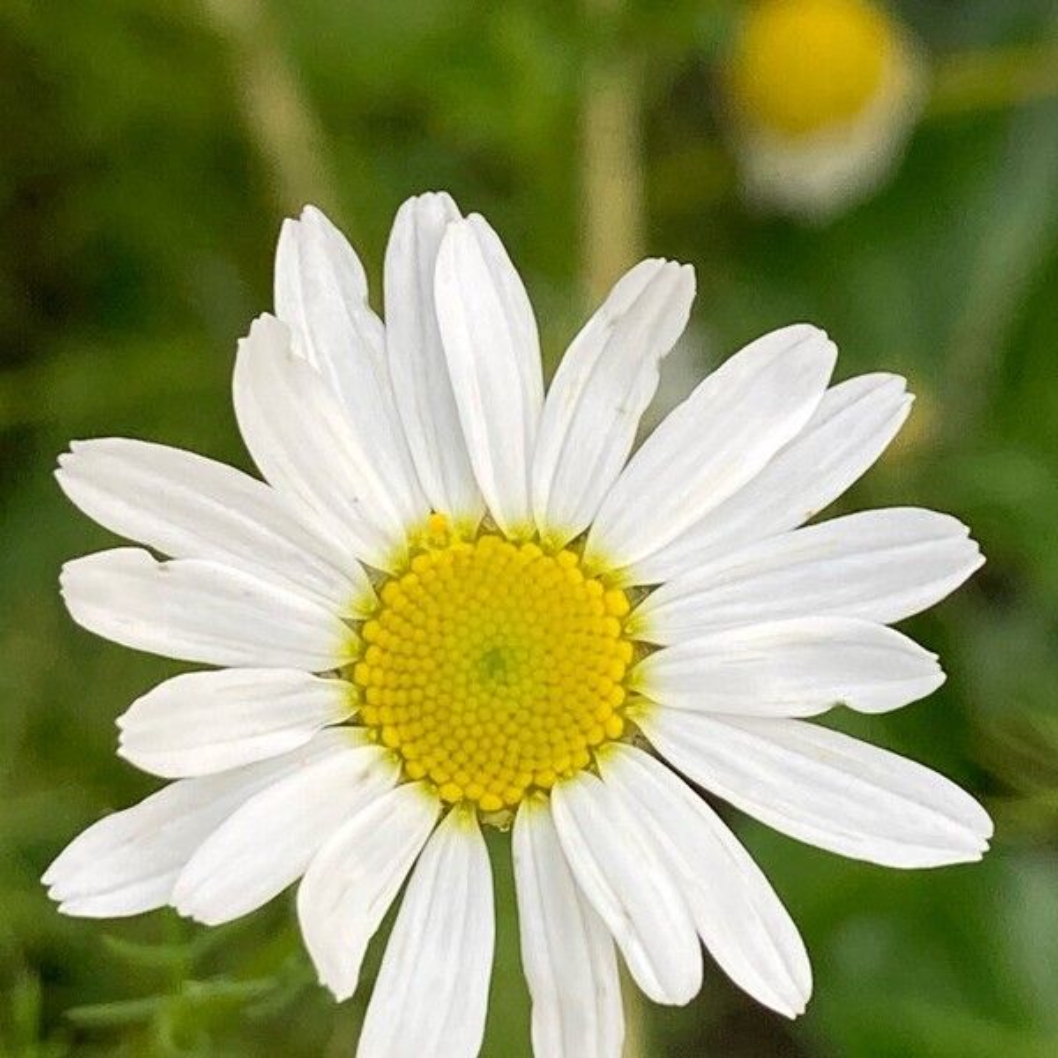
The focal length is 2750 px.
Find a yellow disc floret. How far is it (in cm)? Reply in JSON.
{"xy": [494, 667], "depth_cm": 11.3}
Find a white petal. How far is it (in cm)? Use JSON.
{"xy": [824, 787], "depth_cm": 11.0}
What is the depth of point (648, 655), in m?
0.114
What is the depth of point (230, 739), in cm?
10.7
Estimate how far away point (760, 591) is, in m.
0.111
